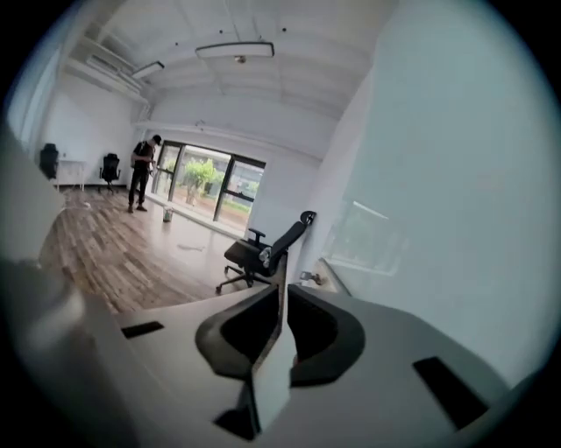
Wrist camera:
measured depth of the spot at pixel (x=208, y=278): 1.41 m
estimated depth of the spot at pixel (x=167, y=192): 3.12 m
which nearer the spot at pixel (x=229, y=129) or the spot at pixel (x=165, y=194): the spot at pixel (x=229, y=129)
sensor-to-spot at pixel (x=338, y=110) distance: 2.06 m
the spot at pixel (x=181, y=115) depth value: 2.34 m
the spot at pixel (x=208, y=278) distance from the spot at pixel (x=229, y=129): 2.54 m
